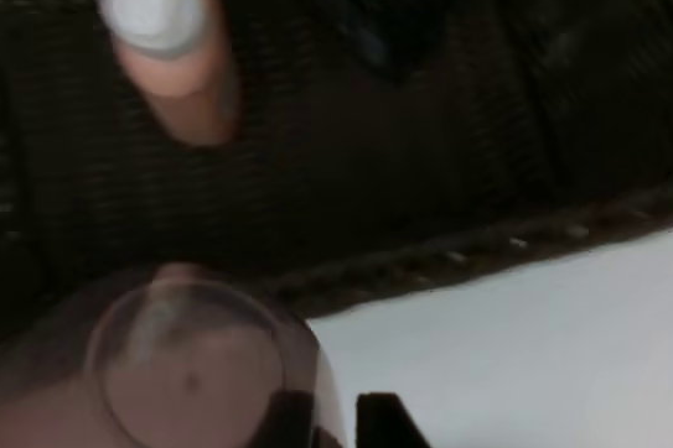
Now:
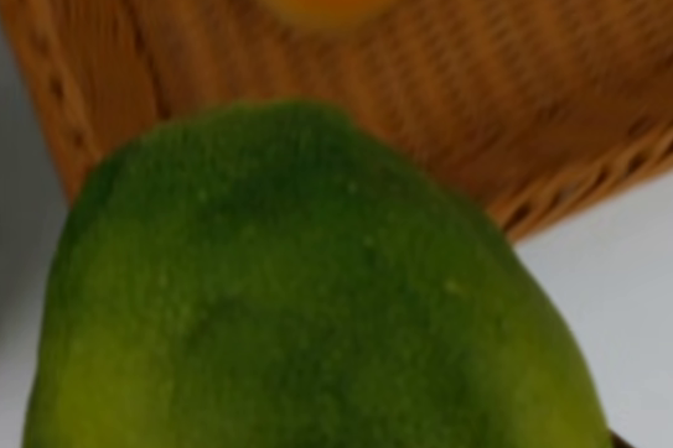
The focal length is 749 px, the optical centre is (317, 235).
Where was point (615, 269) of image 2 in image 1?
out of view
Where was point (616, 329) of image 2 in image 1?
out of view
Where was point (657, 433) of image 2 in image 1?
out of view
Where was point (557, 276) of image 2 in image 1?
out of view
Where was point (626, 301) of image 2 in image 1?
out of view
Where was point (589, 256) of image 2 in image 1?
out of view
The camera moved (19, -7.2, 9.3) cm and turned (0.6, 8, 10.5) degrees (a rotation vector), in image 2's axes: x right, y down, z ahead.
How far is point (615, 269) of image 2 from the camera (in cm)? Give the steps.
Same point in image 1: out of view, so can't triangulate
Depth ~ 28.4 cm
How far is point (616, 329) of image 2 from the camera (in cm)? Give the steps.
Same point in image 1: out of view, so can't triangulate
Depth ~ 28.2 cm
